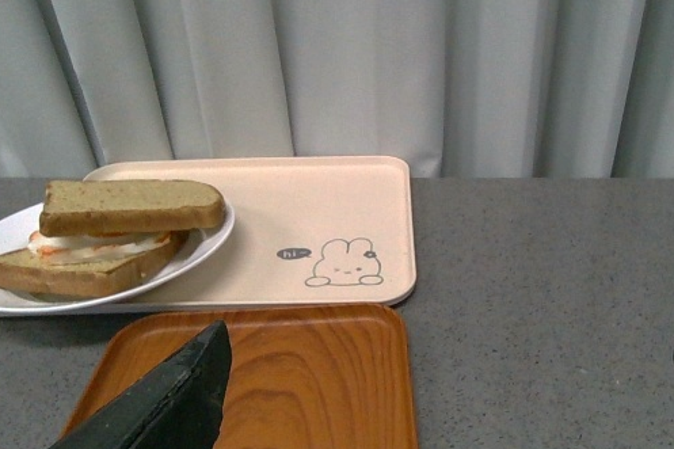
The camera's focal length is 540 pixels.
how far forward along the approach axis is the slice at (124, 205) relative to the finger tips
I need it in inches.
13 in
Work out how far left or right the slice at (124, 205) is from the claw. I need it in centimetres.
left by 24 cm
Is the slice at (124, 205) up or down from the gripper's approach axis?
down
